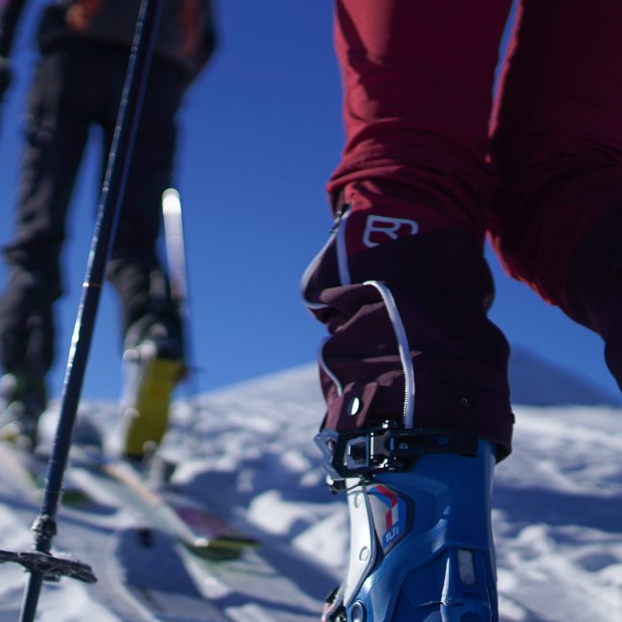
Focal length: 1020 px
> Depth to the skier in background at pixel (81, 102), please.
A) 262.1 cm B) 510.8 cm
A) 262.1 cm
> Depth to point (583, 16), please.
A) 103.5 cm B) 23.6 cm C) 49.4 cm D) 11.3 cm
A) 103.5 cm
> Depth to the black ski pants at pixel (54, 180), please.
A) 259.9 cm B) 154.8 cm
A) 259.9 cm
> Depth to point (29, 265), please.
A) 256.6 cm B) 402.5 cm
A) 256.6 cm
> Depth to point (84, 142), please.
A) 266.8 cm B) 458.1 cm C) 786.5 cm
A) 266.8 cm
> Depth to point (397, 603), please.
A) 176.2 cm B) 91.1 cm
B) 91.1 cm
